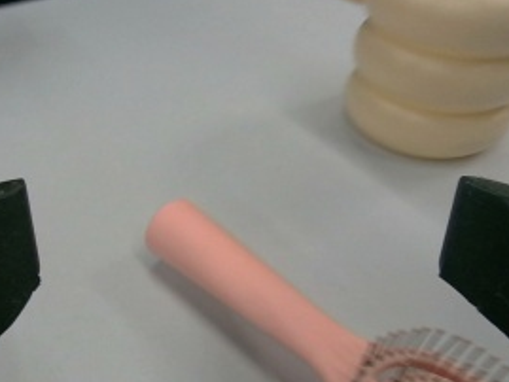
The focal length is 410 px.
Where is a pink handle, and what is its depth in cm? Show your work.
Position in the image: (192, 243)
Edges: (155, 214), (351, 369)
Size in pixels = sqrt((351 - 155)^2 + (369 - 214)^2) = 250 px
Actual size: about 10.2 cm
Depth = focal length * actual size / size in pixels = 410 * 10.2 / 250 = 16.7 cm
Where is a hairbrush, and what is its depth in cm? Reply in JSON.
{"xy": [411, 379], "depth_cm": 13.7}
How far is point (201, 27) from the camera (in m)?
0.416
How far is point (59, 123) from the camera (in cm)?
29.9
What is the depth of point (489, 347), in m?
0.167
